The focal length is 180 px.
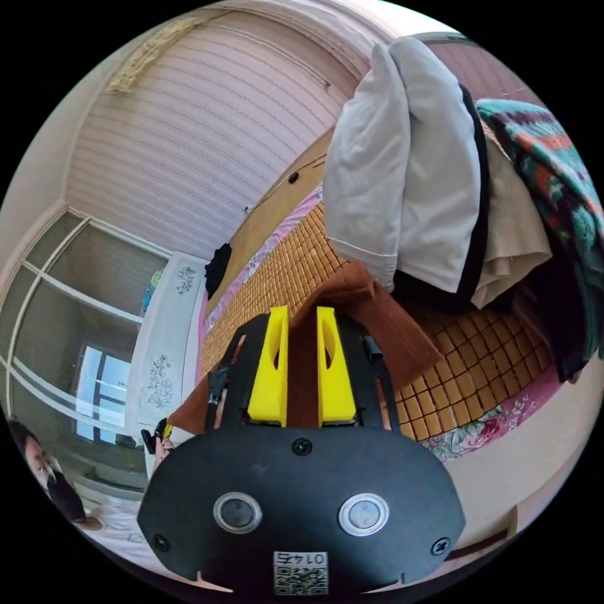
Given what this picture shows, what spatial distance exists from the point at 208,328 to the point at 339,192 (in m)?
1.378

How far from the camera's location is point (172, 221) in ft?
4.920

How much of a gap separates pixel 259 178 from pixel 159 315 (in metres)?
1.588

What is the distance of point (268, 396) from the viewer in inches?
2.55

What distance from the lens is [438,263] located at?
164 millimetres

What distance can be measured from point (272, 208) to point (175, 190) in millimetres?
1165

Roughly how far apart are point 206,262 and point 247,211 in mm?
826

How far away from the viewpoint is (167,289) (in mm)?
1492

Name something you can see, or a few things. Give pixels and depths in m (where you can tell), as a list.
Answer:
- person (50, 478)
- mat (283, 270): 0.691 m
- brown pants (371, 314)
- green knit (553, 182)

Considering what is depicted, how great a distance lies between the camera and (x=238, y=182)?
1389 mm

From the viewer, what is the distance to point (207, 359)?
42.84 inches

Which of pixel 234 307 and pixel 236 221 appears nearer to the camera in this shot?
pixel 234 307

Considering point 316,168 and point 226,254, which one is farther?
point 226,254

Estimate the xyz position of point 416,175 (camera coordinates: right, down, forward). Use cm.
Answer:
(12.2, -14.2, 13.3)

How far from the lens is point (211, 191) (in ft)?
4.555

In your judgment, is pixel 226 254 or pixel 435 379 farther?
pixel 226 254

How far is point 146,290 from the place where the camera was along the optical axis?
151.2 cm

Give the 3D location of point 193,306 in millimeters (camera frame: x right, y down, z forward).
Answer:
(-1092, -21, 1584)
